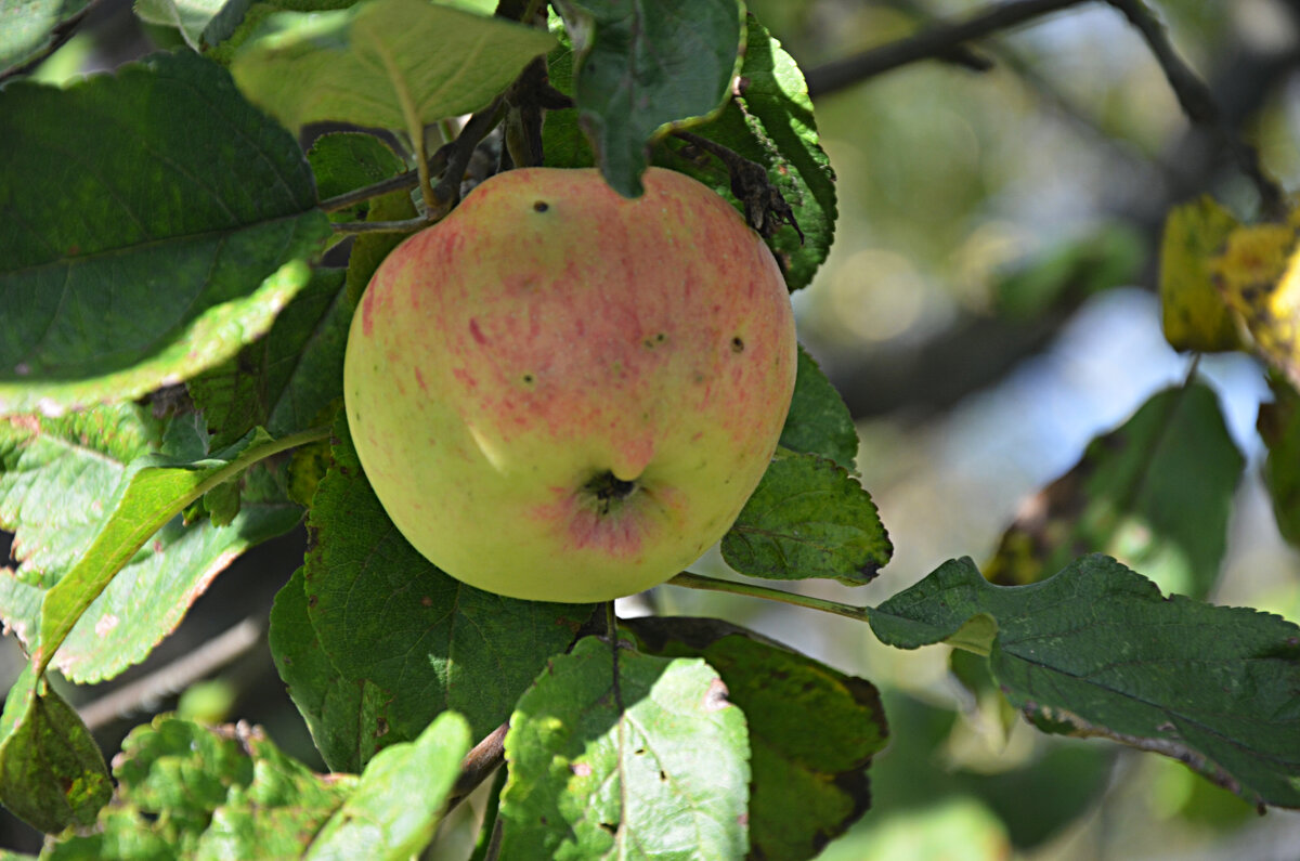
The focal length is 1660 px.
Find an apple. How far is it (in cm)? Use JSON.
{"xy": [570, 382], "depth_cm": 22.7}
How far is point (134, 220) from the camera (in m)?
0.229
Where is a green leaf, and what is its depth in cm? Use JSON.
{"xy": [416, 616], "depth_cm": 25.8}
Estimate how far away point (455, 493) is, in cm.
23.3
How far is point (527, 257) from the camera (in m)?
0.229
